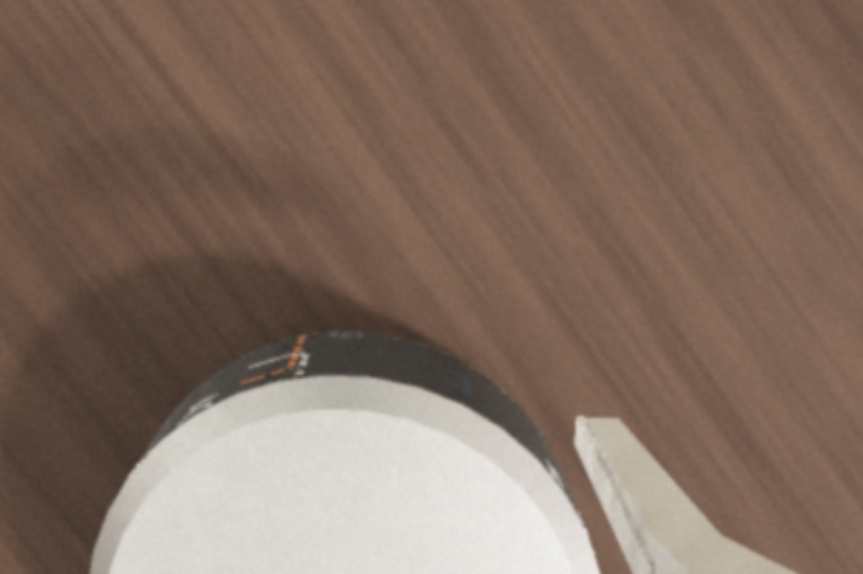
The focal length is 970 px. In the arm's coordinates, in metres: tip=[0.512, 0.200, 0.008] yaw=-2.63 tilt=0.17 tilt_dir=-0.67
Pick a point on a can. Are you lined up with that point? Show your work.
Can: pixel (346, 512)
Spot straight below the gripper: (305, 325)
Gap right in the picture ≈ 0.010 m
Gap up in the picture ≈ -0.021 m
Picture right, in the arm's axes = (cos(yaw), sin(yaw)) = (cos(-2.63), sin(-2.63)) = (-0.872, -0.490)
Picture up, in the arm's axes = (-sin(yaw), cos(yaw)) = (0.490, -0.872)
Move = gap right × picture right + gap up × picture up = 0.010 × (-0.872, -0.490) + (-0.021) × (0.490, -0.872) = (-0.019, 0.013) m
New position = tip + move = (0.512, 0.200) + (-0.019, 0.013) = (0.493, 0.213) m
Length of the move = √((-0.019)² + 0.013²) = 0.023 m
Lined up (within 0.02 m)? 0.023 ≥ 0.02, so no
